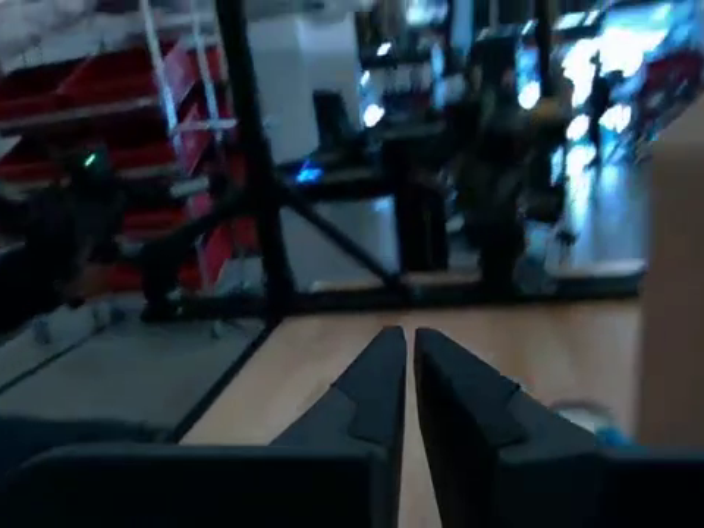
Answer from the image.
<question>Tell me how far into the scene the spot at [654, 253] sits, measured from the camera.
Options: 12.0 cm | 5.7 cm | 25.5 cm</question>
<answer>25.5 cm</answer>
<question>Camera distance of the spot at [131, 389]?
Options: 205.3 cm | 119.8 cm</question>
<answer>205.3 cm</answer>
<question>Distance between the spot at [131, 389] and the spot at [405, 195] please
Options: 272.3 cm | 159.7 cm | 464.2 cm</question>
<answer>159.7 cm</answer>
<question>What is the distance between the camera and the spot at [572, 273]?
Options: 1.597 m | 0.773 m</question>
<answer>0.773 m</answer>
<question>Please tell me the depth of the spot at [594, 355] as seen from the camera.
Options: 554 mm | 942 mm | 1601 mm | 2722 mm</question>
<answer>554 mm</answer>
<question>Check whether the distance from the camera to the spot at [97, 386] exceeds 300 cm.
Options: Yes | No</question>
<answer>No</answer>
